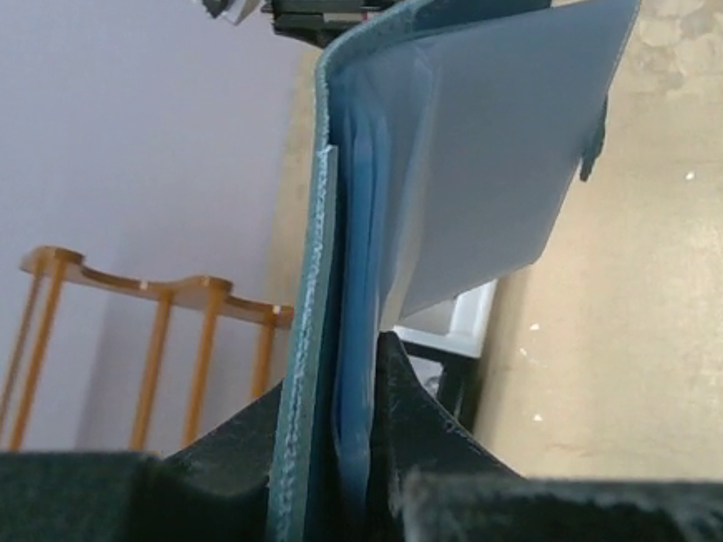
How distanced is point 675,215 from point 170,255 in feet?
2.005

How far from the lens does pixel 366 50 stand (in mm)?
106

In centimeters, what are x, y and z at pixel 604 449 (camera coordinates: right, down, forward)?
(17.0, 12.5, 44.7)

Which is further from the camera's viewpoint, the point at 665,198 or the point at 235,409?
the point at 235,409

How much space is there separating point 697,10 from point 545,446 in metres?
0.350

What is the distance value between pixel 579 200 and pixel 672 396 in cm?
17.1

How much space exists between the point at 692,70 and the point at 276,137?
63.5 centimetres

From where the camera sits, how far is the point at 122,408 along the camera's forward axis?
0.741 m

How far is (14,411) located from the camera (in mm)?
665

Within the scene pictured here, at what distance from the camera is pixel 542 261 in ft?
1.730

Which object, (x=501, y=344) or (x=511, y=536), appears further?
(x=501, y=344)

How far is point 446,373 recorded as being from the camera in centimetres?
52.4

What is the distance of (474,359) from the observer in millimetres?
525

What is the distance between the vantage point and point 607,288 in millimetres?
475

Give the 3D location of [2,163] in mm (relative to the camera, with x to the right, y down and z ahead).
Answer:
(-399, -120, 731)

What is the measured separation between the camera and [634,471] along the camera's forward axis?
42.7cm

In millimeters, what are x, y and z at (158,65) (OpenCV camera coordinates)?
(-271, -275, 867)

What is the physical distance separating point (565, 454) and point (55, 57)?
723 millimetres

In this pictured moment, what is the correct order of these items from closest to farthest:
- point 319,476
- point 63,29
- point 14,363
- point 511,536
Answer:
point 511,536 < point 319,476 < point 14,363 < point 63,29

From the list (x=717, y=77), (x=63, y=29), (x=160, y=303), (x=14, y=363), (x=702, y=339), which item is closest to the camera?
(x=702, y=339)

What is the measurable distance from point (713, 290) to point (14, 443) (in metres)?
0.568

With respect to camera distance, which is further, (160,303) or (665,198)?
(160,303)

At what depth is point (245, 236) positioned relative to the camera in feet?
2.988
